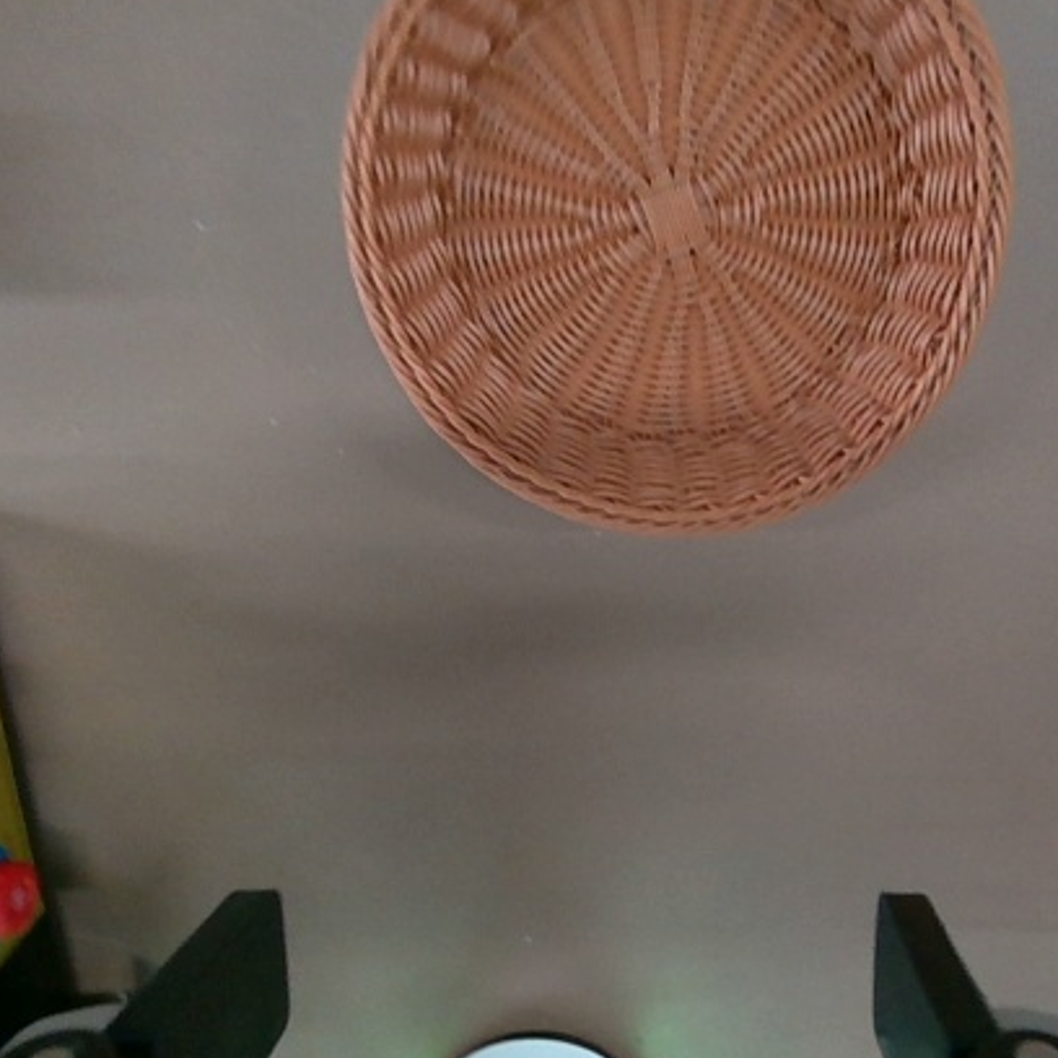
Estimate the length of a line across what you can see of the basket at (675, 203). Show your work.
True size ≈ 28.8 cm
Opposite edges: (348, 241), (1002, 241)
Size in pixels = 1002 - 348 = 654 px
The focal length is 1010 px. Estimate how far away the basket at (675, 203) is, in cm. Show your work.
Depth = focal length × true size / size in pixels = 1010 × 28.8 / 654 = 44.5 cm
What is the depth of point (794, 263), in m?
0.488
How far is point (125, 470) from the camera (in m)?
0.532
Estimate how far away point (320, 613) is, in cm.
56.4
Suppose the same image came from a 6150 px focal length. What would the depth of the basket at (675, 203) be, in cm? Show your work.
Depth = focal length × true size / size in pixels = 6150 × 28.8 / 654 = 270.8 cm
